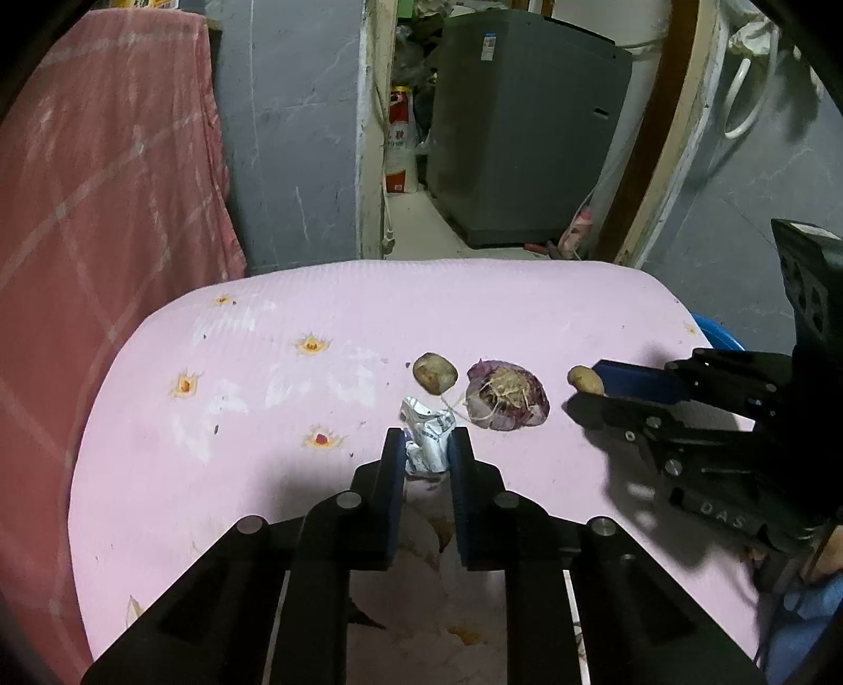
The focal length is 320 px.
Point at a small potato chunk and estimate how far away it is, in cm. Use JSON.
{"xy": [434, 374], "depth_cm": 15.1}
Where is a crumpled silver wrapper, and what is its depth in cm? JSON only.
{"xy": [427, 442], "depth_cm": 11.7}
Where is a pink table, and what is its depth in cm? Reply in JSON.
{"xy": [264, 431], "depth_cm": 12.3}
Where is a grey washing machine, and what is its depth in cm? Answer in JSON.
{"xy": [521, 132], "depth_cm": 75.9}
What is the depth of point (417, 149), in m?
1.242
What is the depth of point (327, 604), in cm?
4.5
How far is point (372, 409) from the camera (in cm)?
14.1
